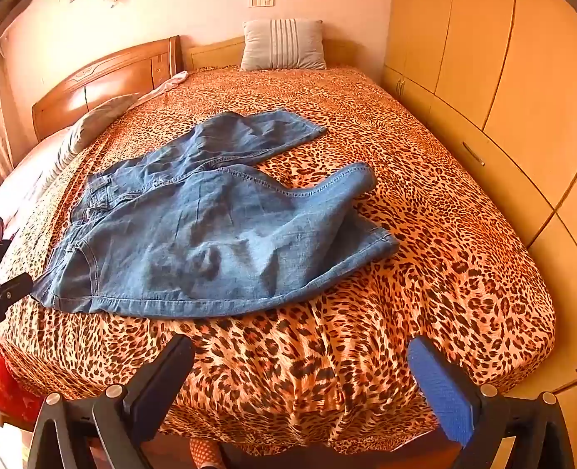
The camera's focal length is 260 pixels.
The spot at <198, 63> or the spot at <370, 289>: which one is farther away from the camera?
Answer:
the spot at <198, 63>
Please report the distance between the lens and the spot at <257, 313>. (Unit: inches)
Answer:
roughly 10.1 in
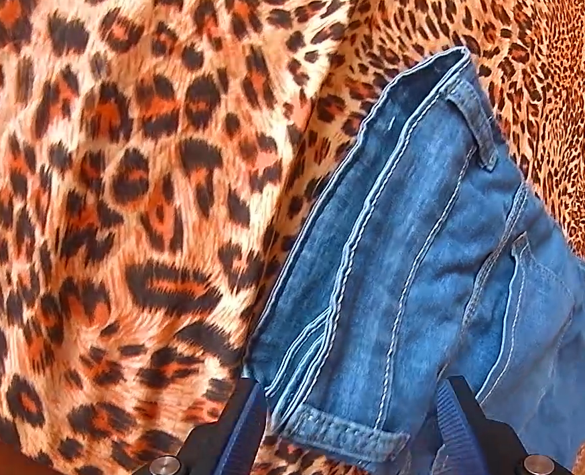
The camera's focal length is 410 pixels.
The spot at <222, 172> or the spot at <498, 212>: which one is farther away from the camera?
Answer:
the spot at <498, 212>
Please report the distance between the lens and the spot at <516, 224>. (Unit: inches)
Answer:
roughly 7.9 in
